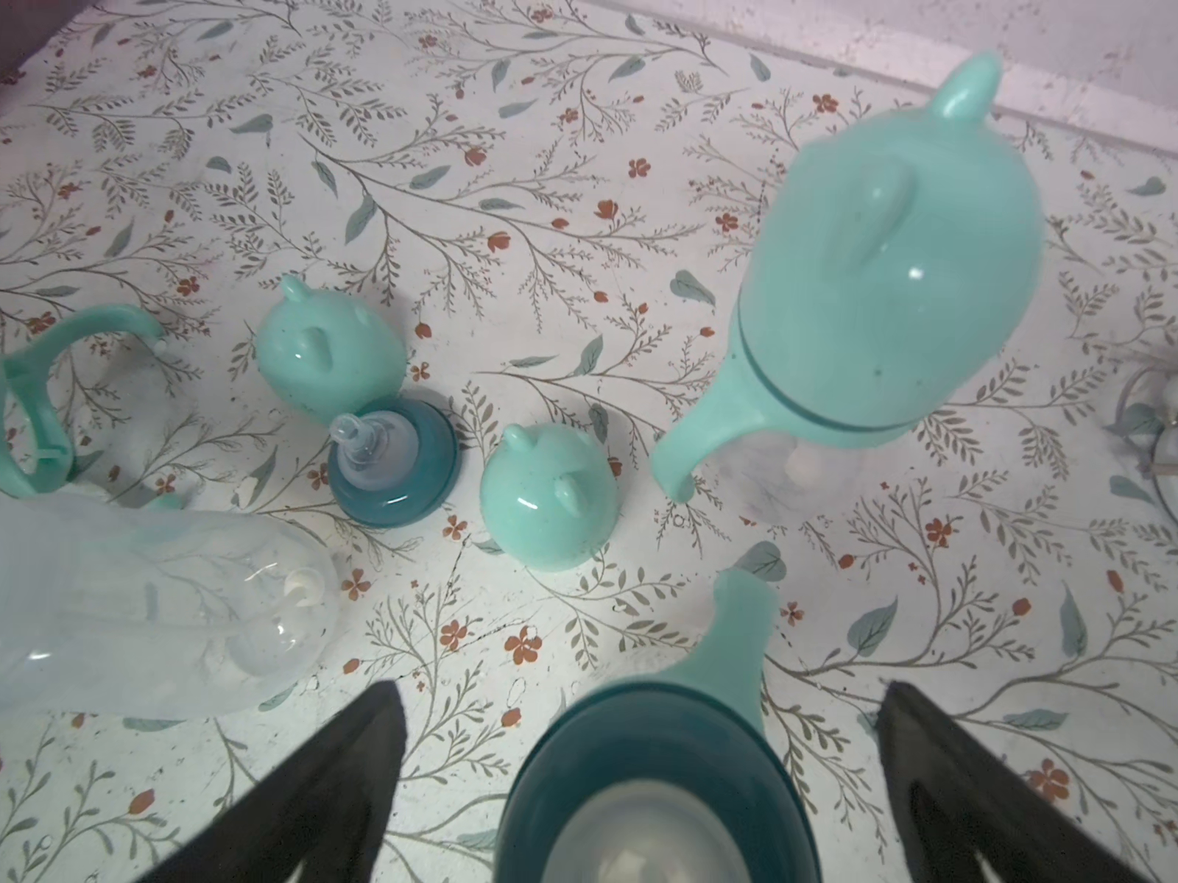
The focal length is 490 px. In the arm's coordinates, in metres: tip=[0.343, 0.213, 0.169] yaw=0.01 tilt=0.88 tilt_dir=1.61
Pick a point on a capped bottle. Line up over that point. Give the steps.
Capped bottle: pixel (890, 306)
Going straight down, the gripper lands at: (658, 685)
Gap right in the image ≈ 0.051 m
Gap up in the image ≈ 0.072 m
Image right, in the arm's axes = (cos(yaw), sin(yaw)) = (cos(0.01), sin(0.01)) = (1.000, 0.010)
Image up, in the arm's axes = (-sin(yaw), cos(yaw)) = (-0.010, 1.000)
Move = gap right * image right + gap up * image up = 0.051 * (1.000, 0.010) + 0.072 * (-0.010, 1.000) = (0.050, 0.073) m
Goal = tip + move = (0.343, 0.213) + (0.050, 0.073) = (0.393, 0.286) m
Distance to move = sqrt(0.050^2 + 0.073^2) = 0.088 m
Lined up already (within 0.02 m)? 0.088 >= 0.02, so no
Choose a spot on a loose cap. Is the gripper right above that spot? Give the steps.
Loose cap: pixel (333, 355)
Going straight down, the gripper lands at: (658, 685)
Gap right in the image ≈ -0.166 m
Gap up in the image ≈ 0.143 m
Image right, in the arm's axes = (cos(yaw), sin(yaw)) = (cos(0.01), sin(0.01)) = (1.000, 0.010)
Image up, in the arm's axes = (-sin(yaw), cos(yaw)) = (-0.010, 1.000)
Move = gap right * image right + gap up * image up = -0.166 * (1.000, 0.010) + 0.143 * (-0.010, 1.000) = (-0.167, 0.141) m
Goal = tip + move = (0.343, 0.213) + (-0.167, 0.141) = (0.176, 0.354) m
Distance to move = sqrt((-0.167)^2 + 0.141^2) = 0.219 m
Lined up (within 0.02 m)? 0.219 >= 0.02, so no
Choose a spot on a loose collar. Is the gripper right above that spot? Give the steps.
Loose collar: pixel (393, 473)
Going straight down, the gripper lands at: (658, 685)
Gap right in the image ≈ -0.133 m
Gap up in the image ≈ 0.090 m
Image right, in the arm's axes = (cos(yaw), sin(yaw)) = (cos(0.01), sin(0.01)) = (1.000, 0.010)
Image up, in the arm's axes = (-sin(yaw), cos(yaw)) = (-0.010, 1.000)
Move = gap right * image right + gap up * image up = -0.133 * (1.000, 0.010) + 0.090 * (-0.010, 1.000) = (-0.134, 0.089) m
Goal = tip + move = (0.343, 0.213) + (-0.134, 0.089) = (0.209, 0.302) m
Distance to move = sqrt((-0.134)^2 + 0.089^2) = 0.161 m
Lined up (within 0.02 m)? 0.161 >= 0.02, so no
